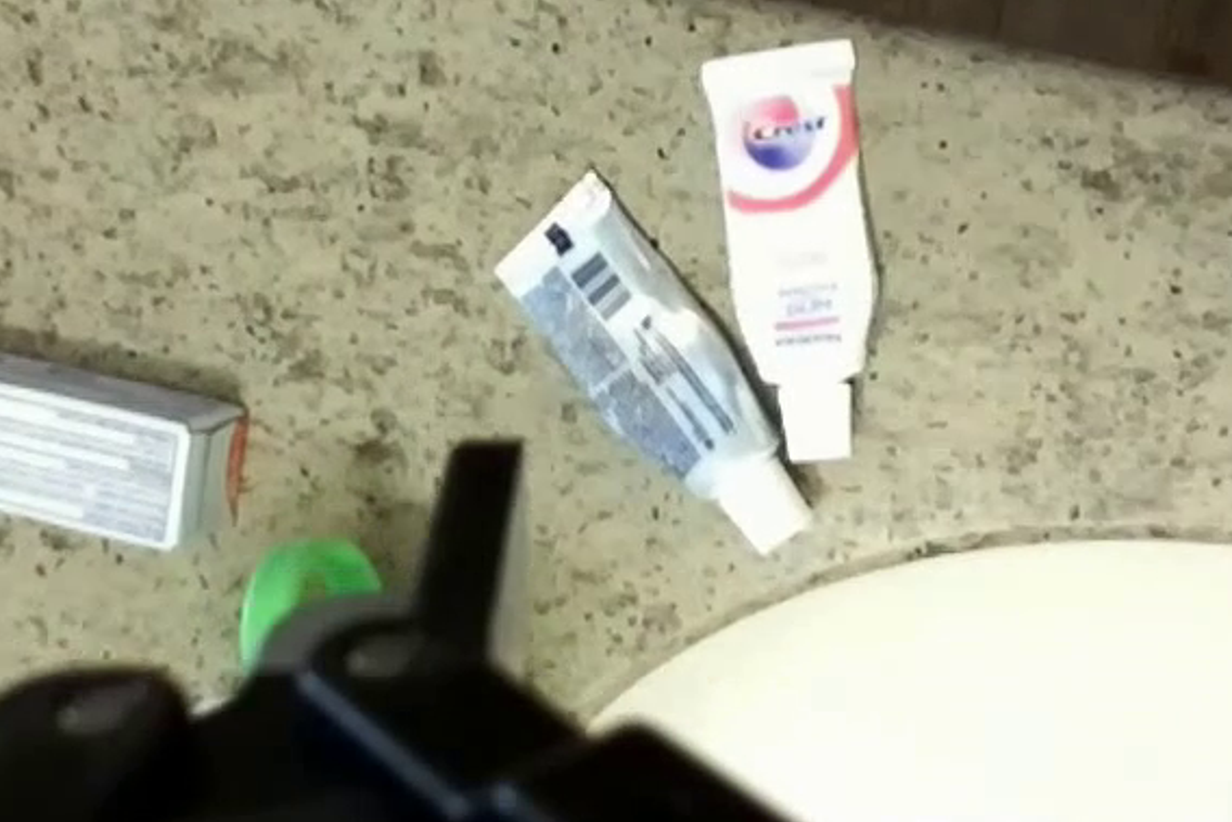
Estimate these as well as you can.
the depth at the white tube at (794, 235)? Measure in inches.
~15.2 inches
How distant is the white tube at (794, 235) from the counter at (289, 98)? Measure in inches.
~5.6 inches
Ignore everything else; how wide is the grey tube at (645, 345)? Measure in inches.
~1.5 inches
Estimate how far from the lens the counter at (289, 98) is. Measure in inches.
~16.7 inches
